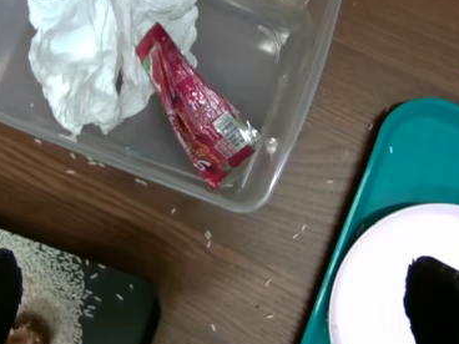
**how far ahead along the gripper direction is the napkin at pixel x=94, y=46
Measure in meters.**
0.274

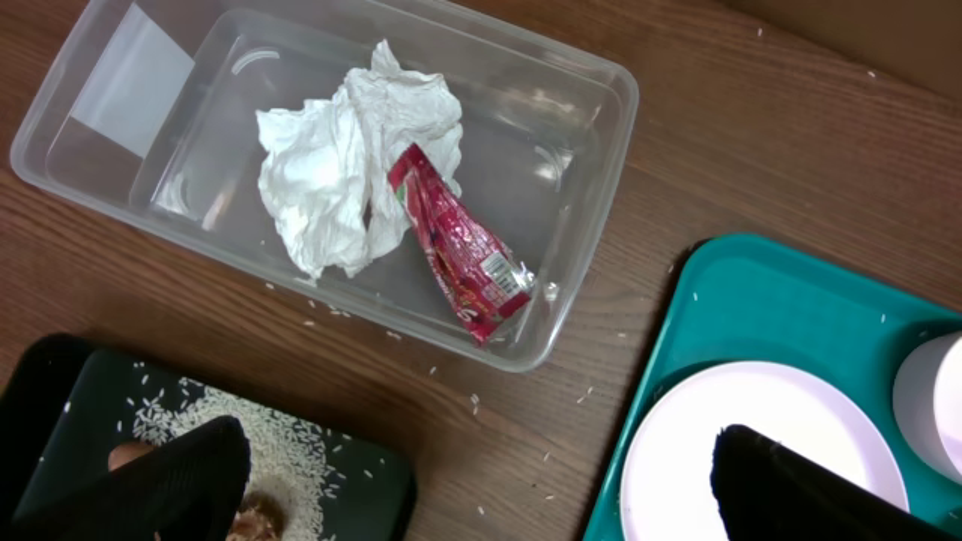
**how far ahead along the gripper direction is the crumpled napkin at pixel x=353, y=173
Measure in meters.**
0.272

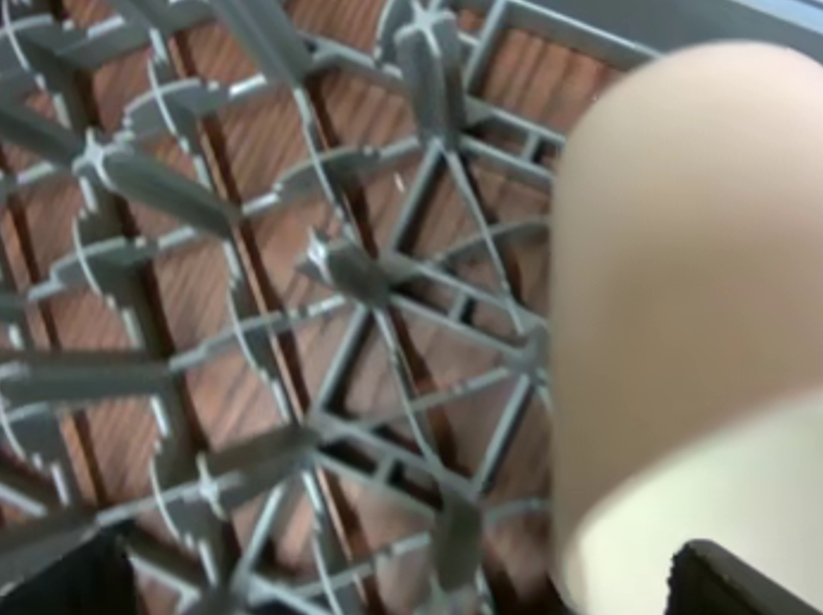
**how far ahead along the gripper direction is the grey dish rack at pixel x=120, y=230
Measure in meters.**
0.161

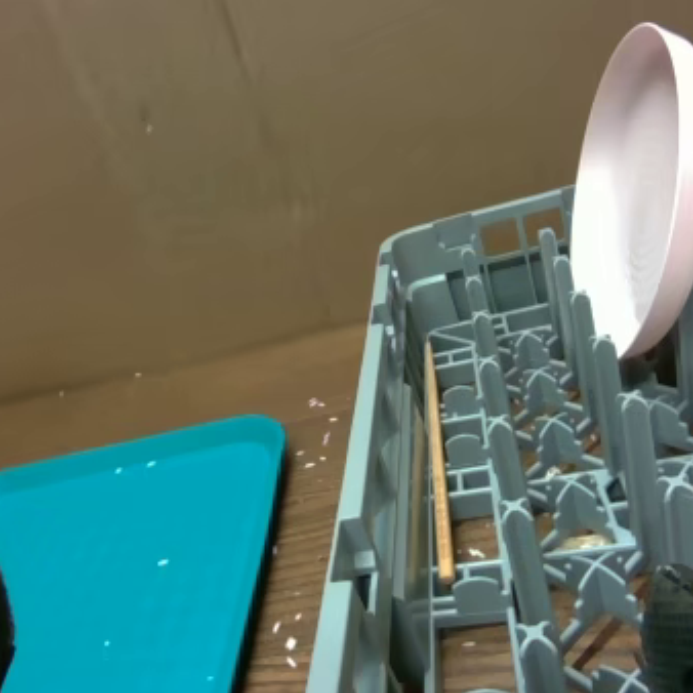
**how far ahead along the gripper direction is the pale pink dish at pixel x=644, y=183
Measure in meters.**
0.332

